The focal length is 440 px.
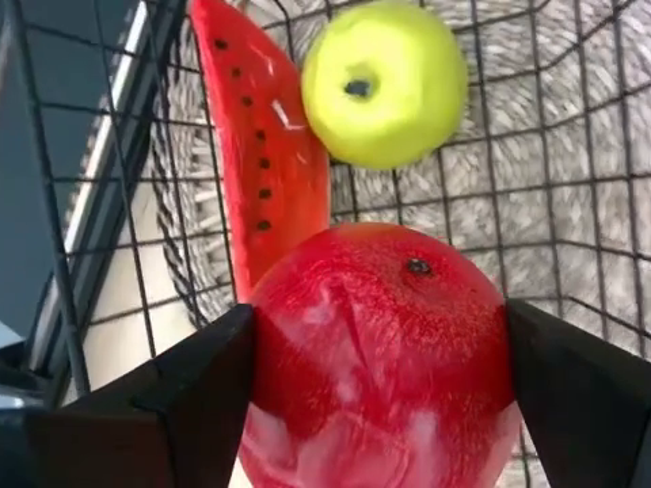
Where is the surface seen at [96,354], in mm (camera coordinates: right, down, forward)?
(-175, 85, 338)

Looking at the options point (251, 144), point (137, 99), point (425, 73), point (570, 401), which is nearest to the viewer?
point (570, 401)

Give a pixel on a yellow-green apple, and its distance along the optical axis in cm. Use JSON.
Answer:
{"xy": [385, 83], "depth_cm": 17.6}

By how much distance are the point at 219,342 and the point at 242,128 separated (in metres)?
0.141

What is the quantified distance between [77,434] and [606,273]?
0.784 ft

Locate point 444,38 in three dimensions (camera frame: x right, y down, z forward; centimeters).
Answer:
(4.9, -8.5, 18.2)

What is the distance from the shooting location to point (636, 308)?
0.699ft

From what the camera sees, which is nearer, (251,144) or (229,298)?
(251,144)

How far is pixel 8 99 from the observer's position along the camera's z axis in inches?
13.36

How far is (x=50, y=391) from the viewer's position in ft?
1.098

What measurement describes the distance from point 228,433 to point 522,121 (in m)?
0.207

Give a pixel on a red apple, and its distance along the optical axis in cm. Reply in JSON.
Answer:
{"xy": [373, 355], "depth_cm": 9.0}

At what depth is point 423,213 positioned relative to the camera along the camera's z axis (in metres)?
0.244

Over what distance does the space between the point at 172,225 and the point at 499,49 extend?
224 millimetres

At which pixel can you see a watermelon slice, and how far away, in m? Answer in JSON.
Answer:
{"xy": [258, 149], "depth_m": 0.208}

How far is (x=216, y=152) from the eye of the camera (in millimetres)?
284

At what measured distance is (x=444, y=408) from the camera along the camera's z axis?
0.088m

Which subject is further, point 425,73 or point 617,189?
point 617,189

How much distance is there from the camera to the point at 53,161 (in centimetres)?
32.0

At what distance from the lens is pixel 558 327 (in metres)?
0.088
